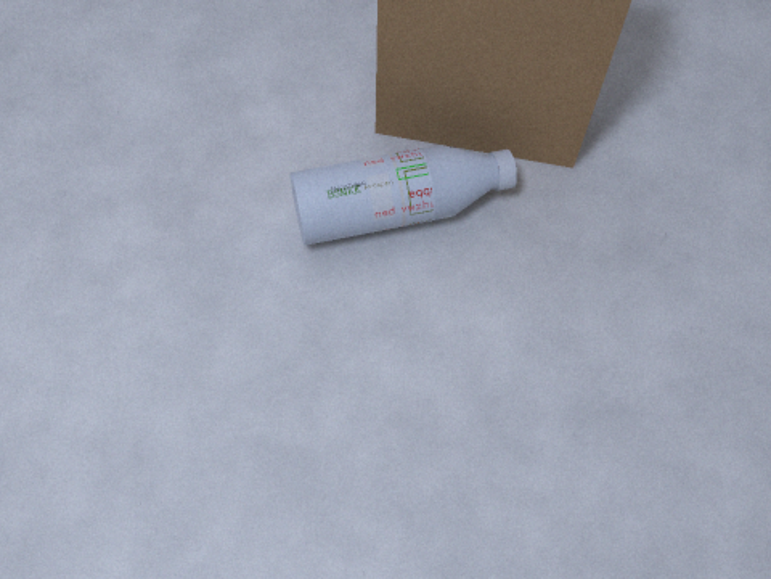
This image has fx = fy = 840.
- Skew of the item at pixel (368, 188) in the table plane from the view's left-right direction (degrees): 14 degrees
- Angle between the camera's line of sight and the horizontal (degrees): 61 degrees
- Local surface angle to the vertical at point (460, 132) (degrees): 0 degrees
